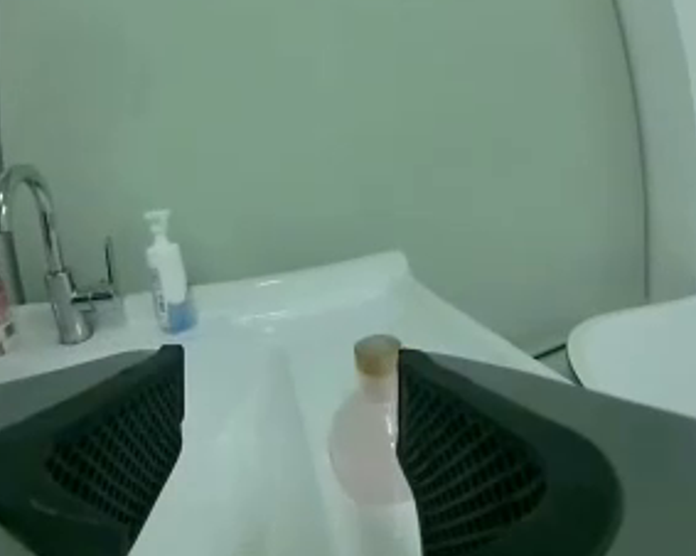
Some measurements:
pixel of the bottle: x=372, y=446
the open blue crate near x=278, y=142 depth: no open blue crate in view
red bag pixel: red bag not found
